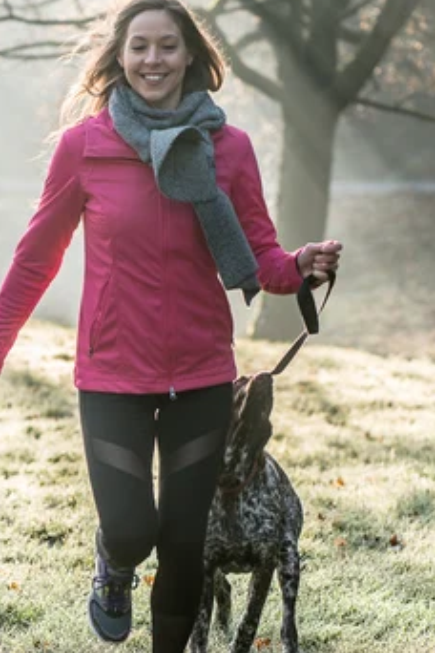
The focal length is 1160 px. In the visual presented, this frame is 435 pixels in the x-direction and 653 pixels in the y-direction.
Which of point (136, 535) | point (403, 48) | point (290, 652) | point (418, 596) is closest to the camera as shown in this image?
point (136, 535)

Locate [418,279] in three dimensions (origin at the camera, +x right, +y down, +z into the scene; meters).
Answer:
(4.23, -0.97, 24.78)

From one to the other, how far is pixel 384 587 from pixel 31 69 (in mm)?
26727

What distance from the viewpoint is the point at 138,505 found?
12.2 feet

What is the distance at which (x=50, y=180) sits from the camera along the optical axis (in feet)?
12.6

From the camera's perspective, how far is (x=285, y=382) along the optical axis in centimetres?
1002

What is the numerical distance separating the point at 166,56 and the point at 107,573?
1759mm

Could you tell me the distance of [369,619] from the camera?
16.1 ft

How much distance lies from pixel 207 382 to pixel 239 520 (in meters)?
0.65

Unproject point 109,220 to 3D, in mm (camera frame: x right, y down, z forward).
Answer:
(-345, -337, 3740)

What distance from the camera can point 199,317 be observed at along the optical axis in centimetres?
379

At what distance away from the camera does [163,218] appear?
373 centimetres

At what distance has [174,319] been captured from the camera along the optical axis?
3.73m

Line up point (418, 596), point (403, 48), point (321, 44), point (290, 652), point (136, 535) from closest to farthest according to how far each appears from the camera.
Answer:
point (136, 535), point (290, 652), point (418, 596), point (321, 44), point (403, 48)

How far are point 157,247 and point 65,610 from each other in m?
1.87

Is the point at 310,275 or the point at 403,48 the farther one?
the point at 403,48

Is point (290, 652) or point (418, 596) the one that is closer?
point (290, 652)

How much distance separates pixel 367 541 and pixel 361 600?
989 mm

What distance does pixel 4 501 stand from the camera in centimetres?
648

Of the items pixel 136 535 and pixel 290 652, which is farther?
pixel 290 652

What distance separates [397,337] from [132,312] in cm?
1747

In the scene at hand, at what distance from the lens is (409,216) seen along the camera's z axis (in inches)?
1142

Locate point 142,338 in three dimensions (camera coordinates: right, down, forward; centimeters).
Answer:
(-24, 4, 371)
